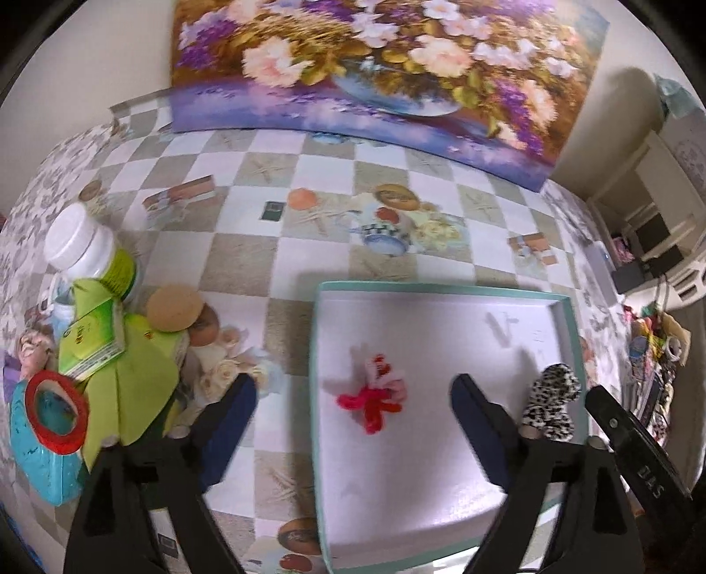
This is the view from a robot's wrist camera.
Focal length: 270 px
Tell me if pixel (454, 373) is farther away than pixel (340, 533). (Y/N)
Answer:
Y
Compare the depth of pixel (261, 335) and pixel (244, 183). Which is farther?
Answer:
Of pixel (261, 335) and pixel (244, 183), the one with the larger depth is pixel (244, 183).
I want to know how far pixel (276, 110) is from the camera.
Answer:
The camera sees pixel (276, 110) at a depth of 27.3 cm.
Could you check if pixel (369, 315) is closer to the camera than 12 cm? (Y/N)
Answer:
N
